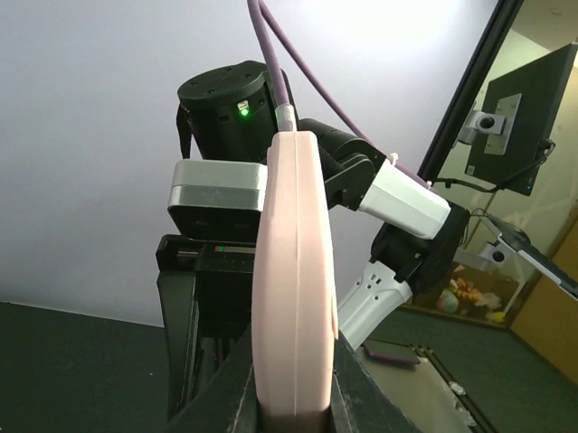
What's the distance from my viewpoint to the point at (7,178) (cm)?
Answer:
59.3
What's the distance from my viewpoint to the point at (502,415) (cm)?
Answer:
198.2
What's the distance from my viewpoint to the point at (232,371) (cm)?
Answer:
6.6
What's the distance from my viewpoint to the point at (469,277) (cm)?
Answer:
303.7
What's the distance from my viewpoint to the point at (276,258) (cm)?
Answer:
6.6
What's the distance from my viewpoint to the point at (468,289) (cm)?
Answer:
307.8
